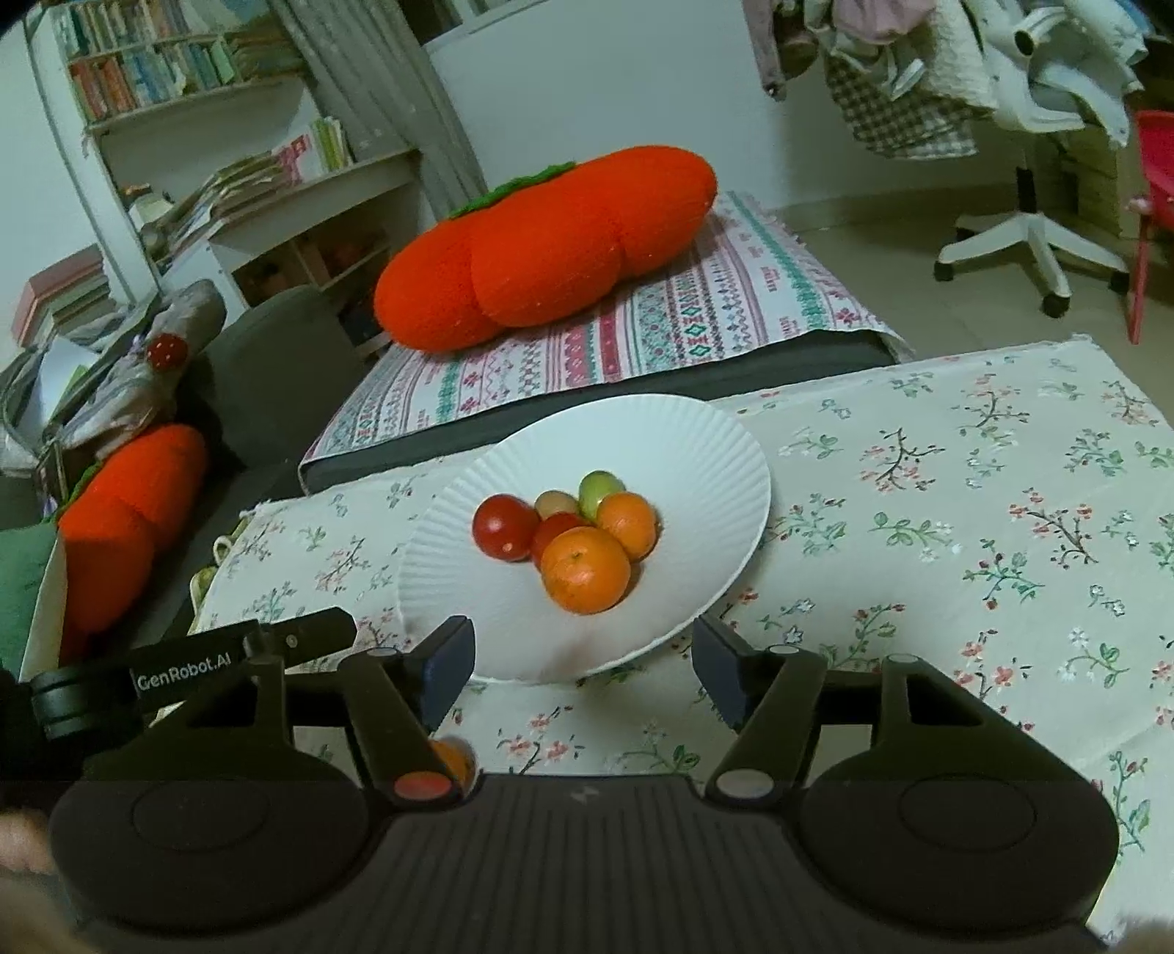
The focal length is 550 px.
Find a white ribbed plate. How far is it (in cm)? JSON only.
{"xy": [661, 441], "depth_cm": 33.0}
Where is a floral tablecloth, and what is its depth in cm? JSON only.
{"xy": [954, 514], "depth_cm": 24.0}
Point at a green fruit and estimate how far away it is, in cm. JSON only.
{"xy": [599, 490], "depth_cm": 31.4}
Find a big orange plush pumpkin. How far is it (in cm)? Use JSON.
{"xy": [542, 250], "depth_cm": 38.6}
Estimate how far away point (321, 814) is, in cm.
4.7
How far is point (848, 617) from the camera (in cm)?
22.7
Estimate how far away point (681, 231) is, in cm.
40.9
